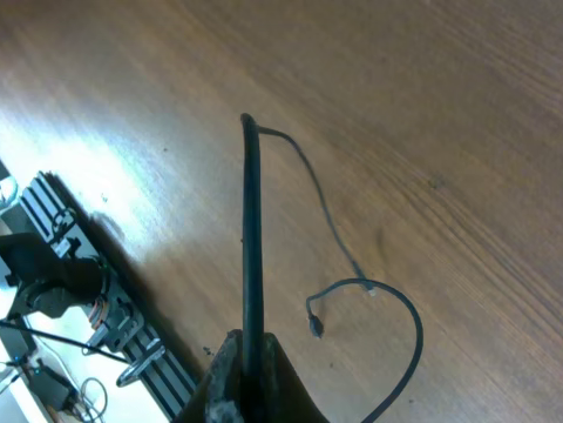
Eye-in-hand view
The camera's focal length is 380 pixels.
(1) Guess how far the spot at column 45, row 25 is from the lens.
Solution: roughly 61.6 cm
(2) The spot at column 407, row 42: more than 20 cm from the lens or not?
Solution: yes
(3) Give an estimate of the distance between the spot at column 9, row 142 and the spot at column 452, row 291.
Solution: roughly 69.8 cm
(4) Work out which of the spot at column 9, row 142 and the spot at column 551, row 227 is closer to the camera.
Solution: the spot at column 551, row 227
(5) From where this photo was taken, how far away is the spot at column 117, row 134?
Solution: roughly 54.9 cm
